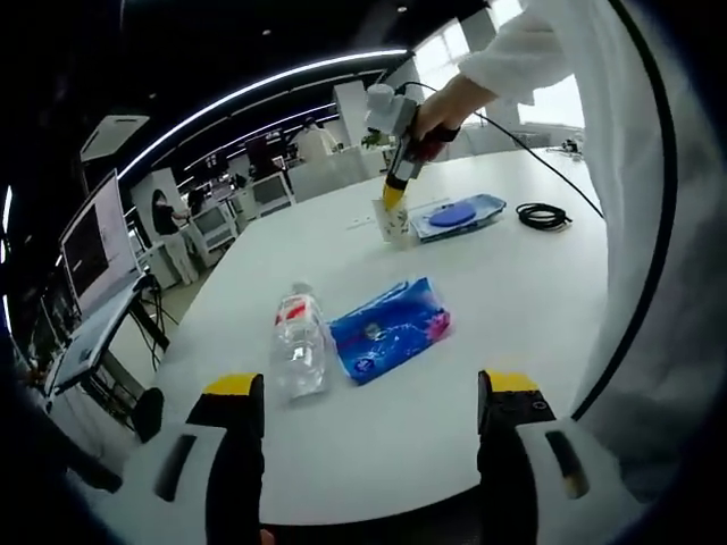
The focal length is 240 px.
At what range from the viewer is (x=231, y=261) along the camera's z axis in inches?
26.46

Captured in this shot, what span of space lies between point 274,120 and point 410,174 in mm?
6224

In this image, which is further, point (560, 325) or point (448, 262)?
point (448, 262)

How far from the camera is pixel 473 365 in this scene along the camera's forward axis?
211 mm

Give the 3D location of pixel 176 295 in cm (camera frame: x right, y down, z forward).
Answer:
(-295.5, 39.5, 272.6)

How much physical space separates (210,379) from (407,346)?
289mm

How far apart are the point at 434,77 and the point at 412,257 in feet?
14.51

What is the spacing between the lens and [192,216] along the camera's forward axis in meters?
2.18

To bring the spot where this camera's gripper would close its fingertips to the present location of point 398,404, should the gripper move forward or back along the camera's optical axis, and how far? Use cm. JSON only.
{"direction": "forward", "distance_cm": 7.4}

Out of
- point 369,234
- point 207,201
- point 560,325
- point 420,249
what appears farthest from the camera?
point 207,201

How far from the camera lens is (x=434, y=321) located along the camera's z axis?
0.847 feet

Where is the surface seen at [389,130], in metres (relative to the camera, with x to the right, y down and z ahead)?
(0.025, -0.202, 0.305)

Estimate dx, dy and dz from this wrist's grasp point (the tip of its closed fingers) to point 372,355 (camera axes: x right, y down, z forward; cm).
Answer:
(0.3, 4.1, 11.9)

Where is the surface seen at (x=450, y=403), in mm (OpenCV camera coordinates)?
(71, 121, 184)

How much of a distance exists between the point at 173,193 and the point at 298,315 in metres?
5.69

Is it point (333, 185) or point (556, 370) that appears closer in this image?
point (556, 370)

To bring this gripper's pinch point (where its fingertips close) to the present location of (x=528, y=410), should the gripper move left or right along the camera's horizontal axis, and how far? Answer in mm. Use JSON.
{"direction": "right", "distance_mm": 59}

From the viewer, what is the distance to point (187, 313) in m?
0.46

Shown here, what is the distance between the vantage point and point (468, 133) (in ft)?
4.33

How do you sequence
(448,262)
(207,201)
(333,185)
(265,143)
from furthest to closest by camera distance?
(265,143) > (207,201) > (333,185) > (448,262)

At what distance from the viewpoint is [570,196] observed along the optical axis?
46.8 cm

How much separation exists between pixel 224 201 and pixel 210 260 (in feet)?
2.99

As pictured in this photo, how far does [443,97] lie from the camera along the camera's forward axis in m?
0.25

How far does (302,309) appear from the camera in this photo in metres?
0.27

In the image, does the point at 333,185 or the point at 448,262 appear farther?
the point at 333,185

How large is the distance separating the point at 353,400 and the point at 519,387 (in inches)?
6.95

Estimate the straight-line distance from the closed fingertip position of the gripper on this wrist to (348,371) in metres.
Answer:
0.12
